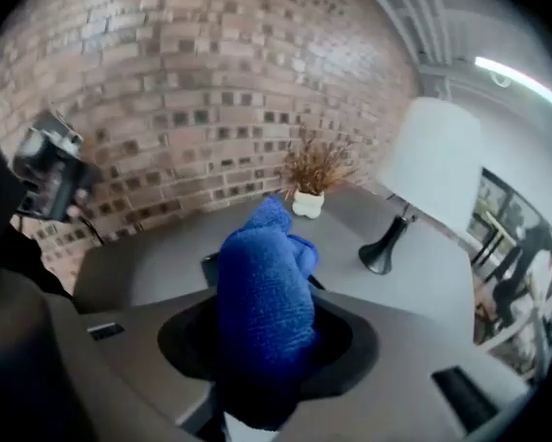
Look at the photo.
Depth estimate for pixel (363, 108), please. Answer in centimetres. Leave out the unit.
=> 76.6
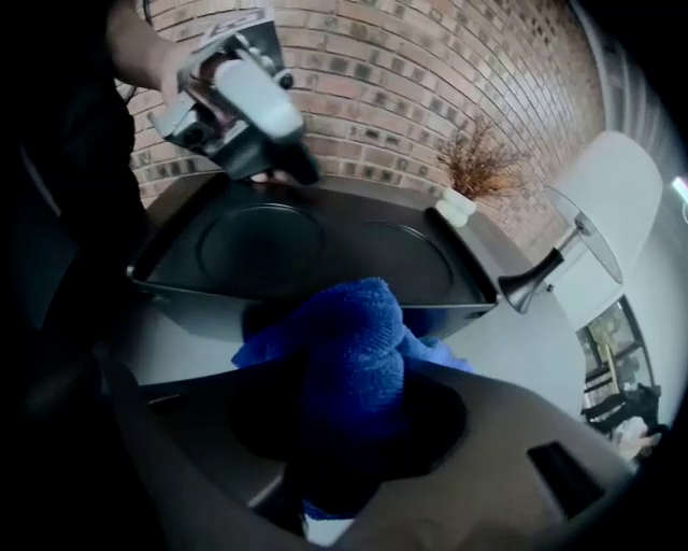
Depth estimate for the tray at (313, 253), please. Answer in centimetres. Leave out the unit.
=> 10.3
